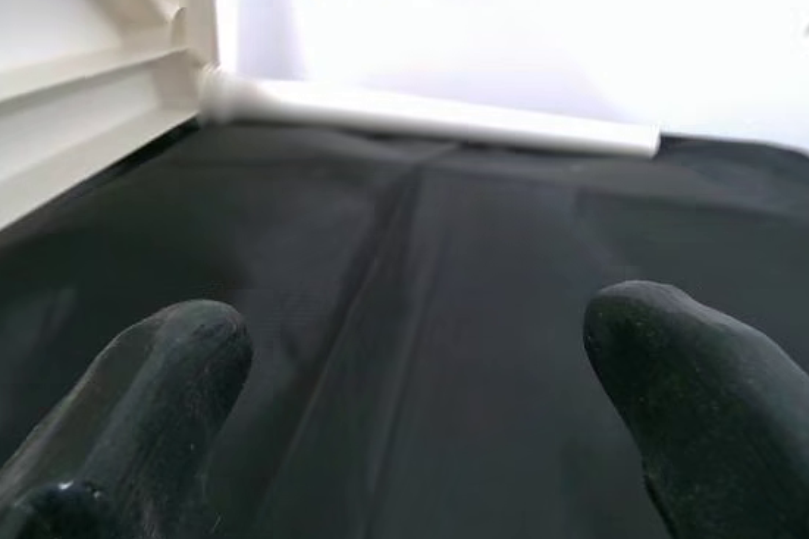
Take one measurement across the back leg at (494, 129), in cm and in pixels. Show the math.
True size ~ 39.7 cm
Opposite edges: (201, 92), (657, 151)
Size in the image = sqrt((657 - 201)**2 + (151 - 92)**2) = 460 px
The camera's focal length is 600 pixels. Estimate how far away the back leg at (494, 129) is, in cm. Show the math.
Depth = focal length * true size / size in the image = 600 * 39.7 / 460 = 51.8 cm
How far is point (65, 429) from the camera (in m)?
0.06
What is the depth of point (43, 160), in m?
0.32
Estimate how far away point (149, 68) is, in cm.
42.6
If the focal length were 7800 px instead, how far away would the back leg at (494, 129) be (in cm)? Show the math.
Depth = focal length * true size / size in the image = 7800 * 39.7 / 460 = 673.2 cm
